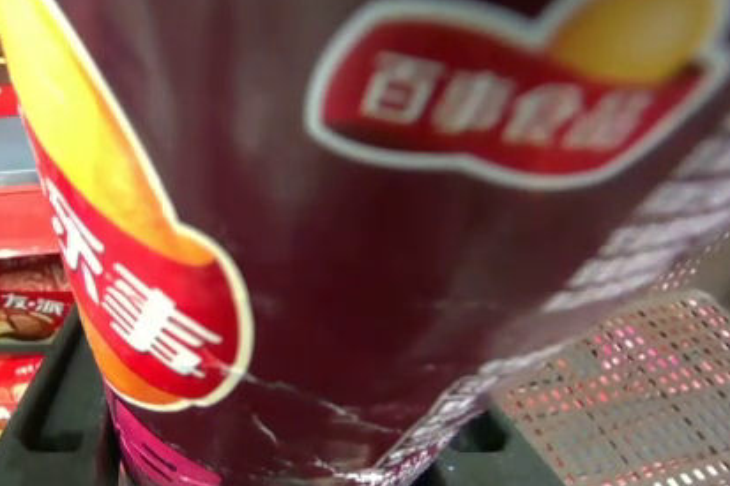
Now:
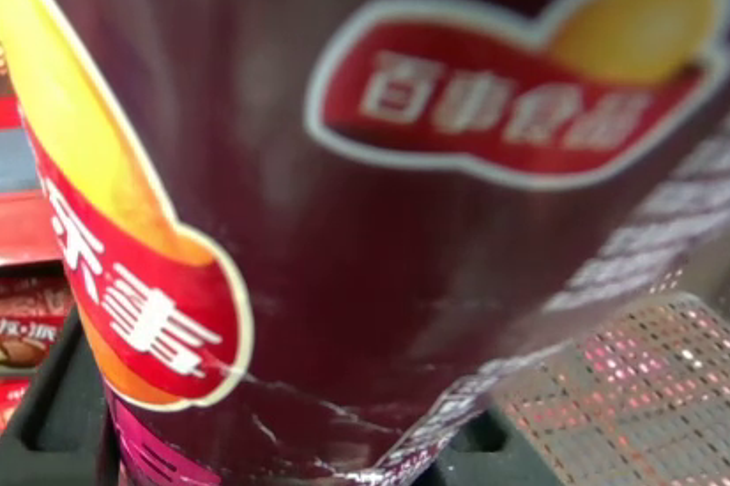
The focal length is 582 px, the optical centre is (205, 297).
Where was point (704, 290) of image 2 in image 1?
[717, 289]
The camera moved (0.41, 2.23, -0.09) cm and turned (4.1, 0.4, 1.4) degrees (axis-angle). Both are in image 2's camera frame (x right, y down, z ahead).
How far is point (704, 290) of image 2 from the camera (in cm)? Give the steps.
Same point in image 1: (717, 289)
Lens distortion: small
Without the rotation = (717, 289) rotated by (-4.1, -0.4, -1.4) degrees = (710, 318)
Disparity in y = 318 - 290 = 28 px
Pixels from centre = 318 - 297 = 21 px
Depth = (focal length * move down - pixels from centre * move ahead) / disparity = (582 * 2.23 - 21 * (-0.09)) / 28 = (1297.86 - (-1.89)) / 28 = 1299.75 / 28 = 46.4 cm
